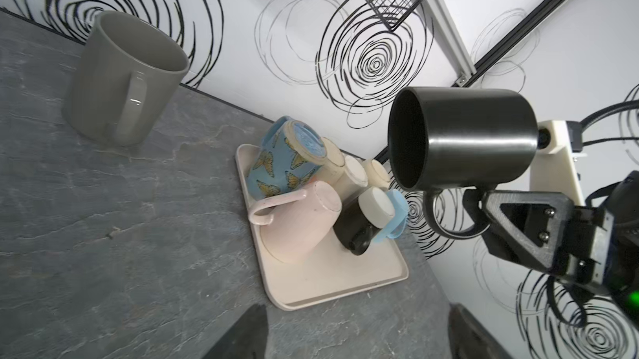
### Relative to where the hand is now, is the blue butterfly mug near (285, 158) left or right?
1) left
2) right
1

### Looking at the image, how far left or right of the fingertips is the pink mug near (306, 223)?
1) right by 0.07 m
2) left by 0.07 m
2

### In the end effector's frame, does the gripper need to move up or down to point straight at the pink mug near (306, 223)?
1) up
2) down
2

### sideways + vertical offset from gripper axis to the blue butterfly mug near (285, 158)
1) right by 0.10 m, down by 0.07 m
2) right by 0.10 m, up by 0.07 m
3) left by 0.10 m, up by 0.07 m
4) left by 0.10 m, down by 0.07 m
4

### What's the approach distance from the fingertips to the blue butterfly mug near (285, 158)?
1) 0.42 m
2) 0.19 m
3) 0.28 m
3

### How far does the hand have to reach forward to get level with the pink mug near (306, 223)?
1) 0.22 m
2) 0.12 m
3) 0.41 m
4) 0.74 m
1

